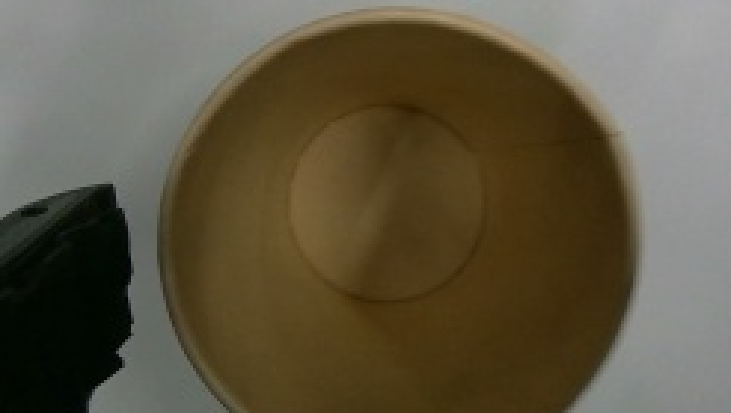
<question>Judge whether the empty cup at (396, 239) lies more than 4 inches away from the camera.
A: No
B: Yes</question>
<answer>B</answer>
<question>Which one is less deep in the scene, the surface at (22, 108) or the surface at (298, 49)?
A: the surface at (22, 108)
B: the surface at (298, 49)</question>
<answer>B</answer>
<question>Relative to the camera, is the surface at (485, 31) farther off than the surface at (500, 102)?
A: No
B: Yes</question>
<answer>A</answer>
<question>distance from camera to the surface at (494, 191)?
A: 6.5 inches
B: 9.4 inches</question>
<answer>A</answer>
<question>How far does the surface at (313, 396) lie from the point of view of this shot?
A: 1.2 inches
B: 4.7 inches
C: 9.2 inches
D: 2.4 inches</question>
<answer>B</answer>
